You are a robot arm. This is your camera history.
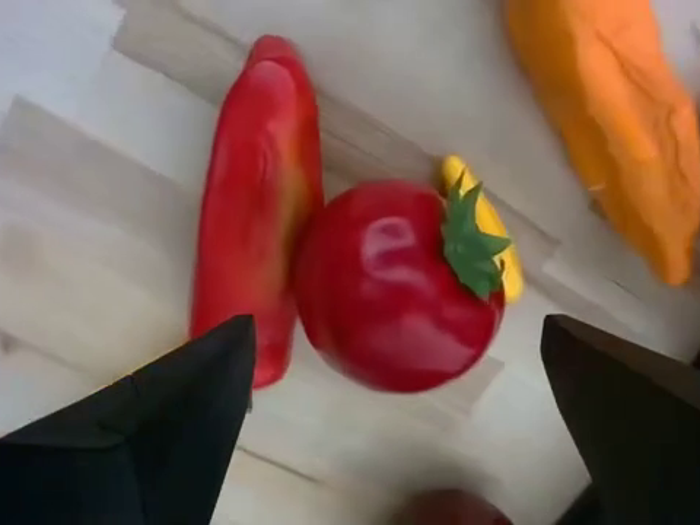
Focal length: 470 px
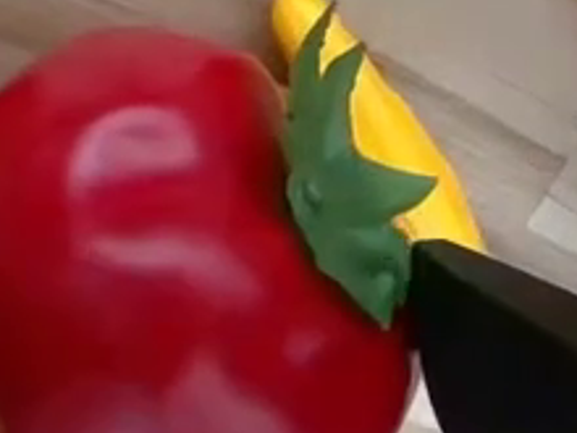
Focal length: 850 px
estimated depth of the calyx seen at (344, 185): 99 millimeters
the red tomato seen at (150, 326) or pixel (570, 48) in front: the red tomato seen at (150, 326)
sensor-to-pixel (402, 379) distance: 105 millimeters
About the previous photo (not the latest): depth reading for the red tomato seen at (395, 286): 130 millimeters
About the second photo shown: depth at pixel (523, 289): 99 millimeters
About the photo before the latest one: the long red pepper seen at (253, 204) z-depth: 152 millimeters
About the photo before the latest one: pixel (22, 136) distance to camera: 171 millimeters
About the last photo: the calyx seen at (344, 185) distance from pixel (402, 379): 24 millimeters
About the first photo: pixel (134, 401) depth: 67 millimeters
